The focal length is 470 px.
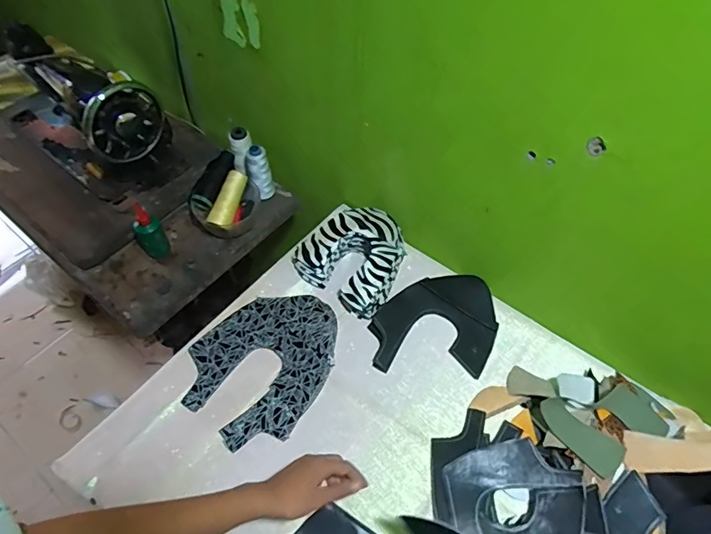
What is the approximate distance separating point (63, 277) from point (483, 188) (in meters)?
1.40

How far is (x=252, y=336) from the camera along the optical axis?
0.72m

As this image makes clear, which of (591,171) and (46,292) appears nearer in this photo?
(591,171)

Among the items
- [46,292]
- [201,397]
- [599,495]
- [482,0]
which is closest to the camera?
[482,0]

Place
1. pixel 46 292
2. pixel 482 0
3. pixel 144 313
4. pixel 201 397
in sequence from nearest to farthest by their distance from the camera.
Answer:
pixel 482 0 < pixel 201 397 < pixel 144 313 < pixel 46 292

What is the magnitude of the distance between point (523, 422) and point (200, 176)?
0.73m

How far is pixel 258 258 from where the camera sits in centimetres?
116.3

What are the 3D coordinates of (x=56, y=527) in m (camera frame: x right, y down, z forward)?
(-0.233, 0.203, 0.365)

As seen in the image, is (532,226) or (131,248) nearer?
(532,226)

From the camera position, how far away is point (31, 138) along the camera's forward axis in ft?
3.18

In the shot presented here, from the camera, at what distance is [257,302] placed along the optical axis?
0.73 m

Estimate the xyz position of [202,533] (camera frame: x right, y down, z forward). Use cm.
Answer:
(-14.6, 25.4, 44.8)

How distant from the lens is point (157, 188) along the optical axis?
35.28 inches

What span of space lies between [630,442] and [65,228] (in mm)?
969

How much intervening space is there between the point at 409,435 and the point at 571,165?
16.36 inches

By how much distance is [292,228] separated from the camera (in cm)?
112.2

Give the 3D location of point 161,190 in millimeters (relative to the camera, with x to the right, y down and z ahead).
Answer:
(-374, -147, 895)

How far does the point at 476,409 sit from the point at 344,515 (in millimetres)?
234

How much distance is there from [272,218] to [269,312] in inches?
9.21

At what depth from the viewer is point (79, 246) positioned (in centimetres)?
84.1

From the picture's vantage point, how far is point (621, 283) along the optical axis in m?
0.59

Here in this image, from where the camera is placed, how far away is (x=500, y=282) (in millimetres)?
761

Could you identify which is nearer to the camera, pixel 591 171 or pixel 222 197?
pixel 591 171
